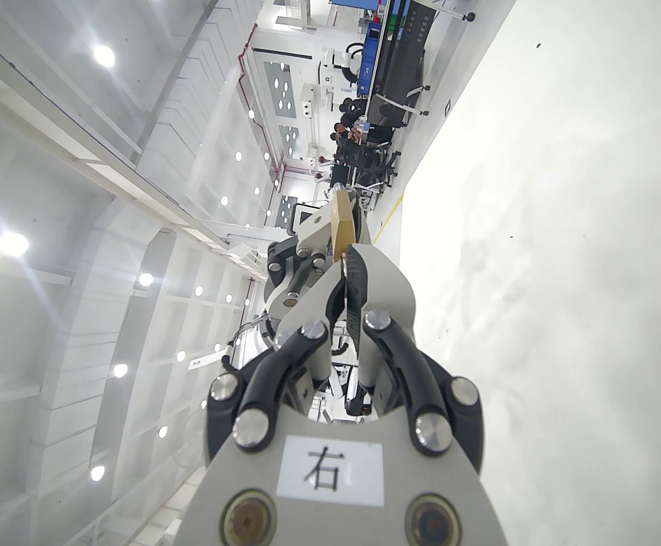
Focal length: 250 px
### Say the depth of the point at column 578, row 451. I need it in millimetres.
133 mm

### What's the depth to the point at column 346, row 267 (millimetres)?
118 mm

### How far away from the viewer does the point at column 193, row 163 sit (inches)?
153.7 in

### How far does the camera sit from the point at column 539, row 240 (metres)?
0.190 m

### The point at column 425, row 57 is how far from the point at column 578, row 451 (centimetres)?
415.7 cm

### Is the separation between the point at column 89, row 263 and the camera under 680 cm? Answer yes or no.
yes

